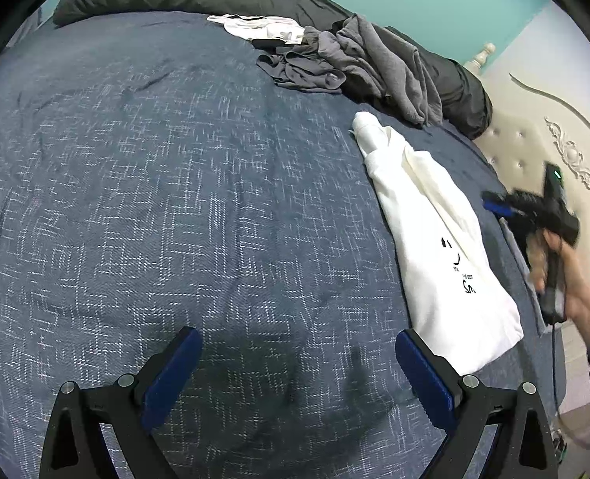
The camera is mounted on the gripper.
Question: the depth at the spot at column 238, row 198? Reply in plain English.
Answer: 15.1 cm from the camera.

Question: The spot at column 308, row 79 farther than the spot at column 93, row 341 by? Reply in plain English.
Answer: The gap is 23.7 cm.

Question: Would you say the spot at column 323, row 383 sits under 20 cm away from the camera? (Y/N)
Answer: Y

